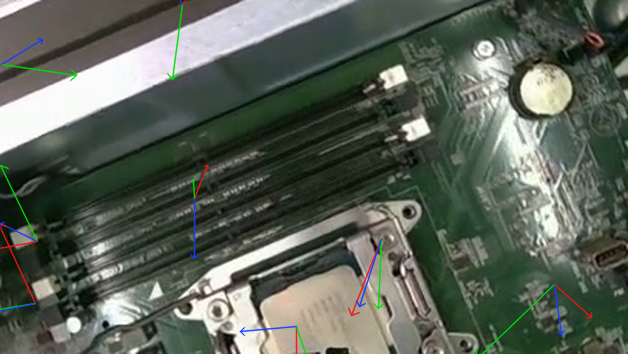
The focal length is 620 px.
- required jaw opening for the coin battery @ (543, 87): 2.4 cm
